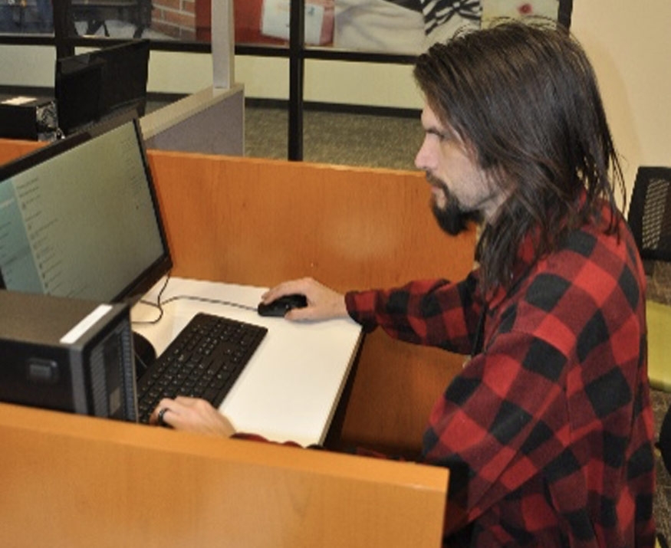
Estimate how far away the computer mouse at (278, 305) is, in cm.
161.2
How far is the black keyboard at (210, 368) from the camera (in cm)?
138.4
